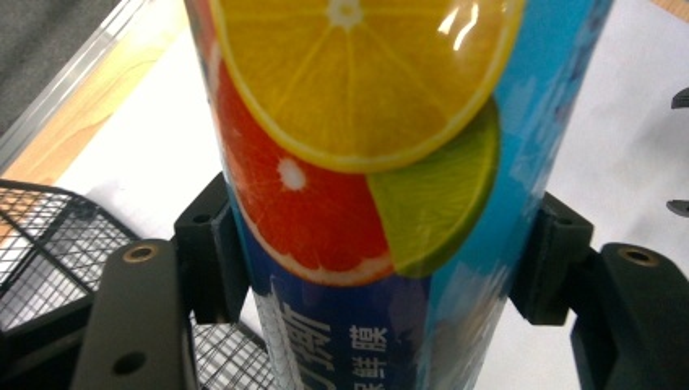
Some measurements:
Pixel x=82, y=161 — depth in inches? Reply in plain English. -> The z-distance from the camera to pixel x=82, y=161 is 12.5 inches.
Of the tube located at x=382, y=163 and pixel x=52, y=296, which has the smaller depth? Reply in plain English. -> The tube located at x=382, y=163 and pixel x=52, y=296 differ in depth, and the closer of them is the tube located at x=382, y=163.
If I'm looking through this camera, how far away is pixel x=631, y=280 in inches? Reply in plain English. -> Pixel x=631, y=280 is at a depth of 2.6 inches.
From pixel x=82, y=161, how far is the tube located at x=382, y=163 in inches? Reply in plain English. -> Going straight from pixel x=82, y=161 to the tube located at x=382, y=163 covers 14.2 inches.
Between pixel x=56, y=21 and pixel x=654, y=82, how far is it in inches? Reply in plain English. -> The 3D distance between pixel x=654, y=82 and pixel x=56, y=21 comes to 54.7 inches.
